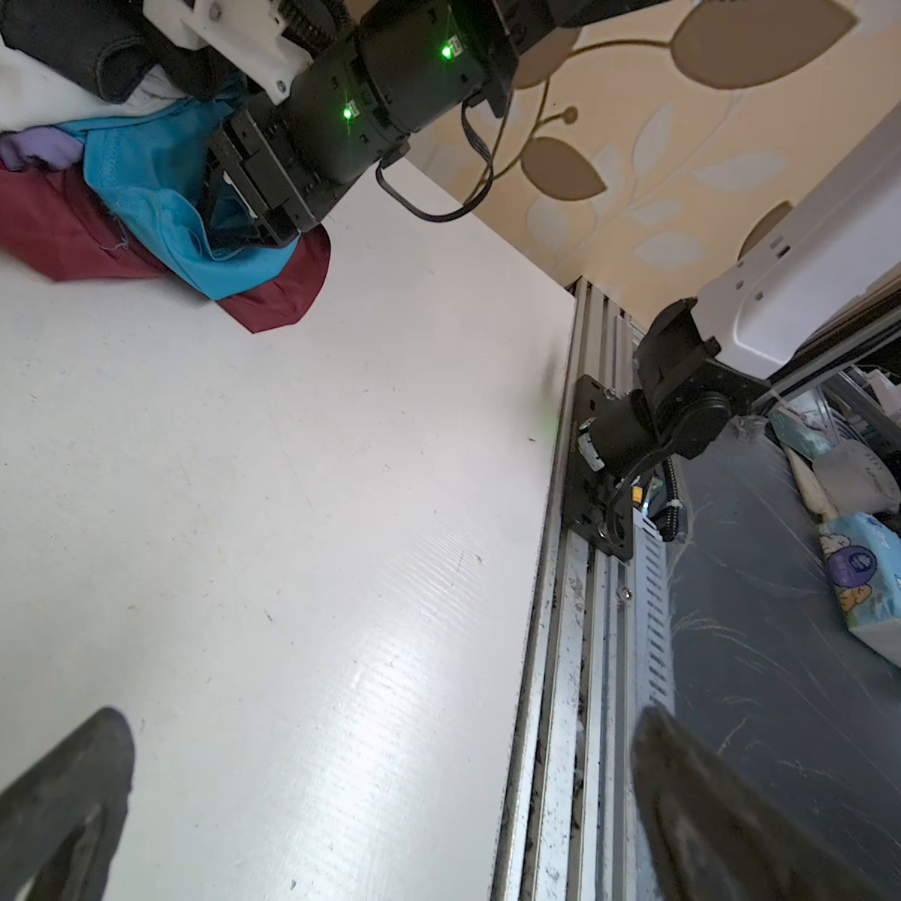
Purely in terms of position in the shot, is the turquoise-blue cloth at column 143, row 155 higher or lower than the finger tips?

higher

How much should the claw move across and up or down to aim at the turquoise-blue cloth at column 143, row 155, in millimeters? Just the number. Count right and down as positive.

[-150, -100]

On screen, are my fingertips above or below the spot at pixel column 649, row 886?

above

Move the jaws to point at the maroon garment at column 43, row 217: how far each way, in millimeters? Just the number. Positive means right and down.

[-187, -69]

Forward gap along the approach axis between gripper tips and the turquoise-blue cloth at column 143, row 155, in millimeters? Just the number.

306

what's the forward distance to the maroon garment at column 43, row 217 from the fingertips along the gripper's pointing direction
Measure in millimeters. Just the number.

246

